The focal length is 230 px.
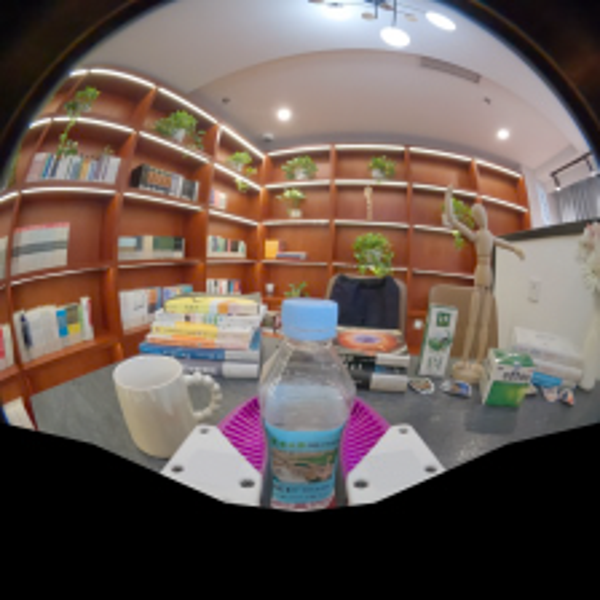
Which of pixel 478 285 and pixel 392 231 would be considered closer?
pixel 478 285

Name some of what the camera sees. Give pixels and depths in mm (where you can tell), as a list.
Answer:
- clear plastic water bottle (306, 408)
- white mug (156, 403): 163 mm
- grey table (81, 429)
- potted plant (373, 261): 2058 mm

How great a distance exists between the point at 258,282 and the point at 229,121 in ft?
6.061

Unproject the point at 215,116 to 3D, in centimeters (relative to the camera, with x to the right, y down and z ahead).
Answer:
(-76.8, -163.0, 149.1)

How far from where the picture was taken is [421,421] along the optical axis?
25.3 cm

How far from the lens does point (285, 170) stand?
89.48 inches

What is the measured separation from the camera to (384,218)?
2183 millimetres

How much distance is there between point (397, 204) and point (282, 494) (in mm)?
2490

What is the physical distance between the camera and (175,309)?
1.399ft

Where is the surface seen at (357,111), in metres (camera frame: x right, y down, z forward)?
(0.528, -1.766, 1.610)

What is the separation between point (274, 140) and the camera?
2296 millimetres

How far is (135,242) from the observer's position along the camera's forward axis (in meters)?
1.220

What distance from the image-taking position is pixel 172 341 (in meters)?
0.376

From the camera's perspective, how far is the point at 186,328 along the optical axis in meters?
0.398

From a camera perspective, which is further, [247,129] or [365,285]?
[247,129]

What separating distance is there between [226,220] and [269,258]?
618 millimetres

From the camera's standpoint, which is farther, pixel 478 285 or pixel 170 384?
pixel 478 285

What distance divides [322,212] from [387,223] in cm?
69.4
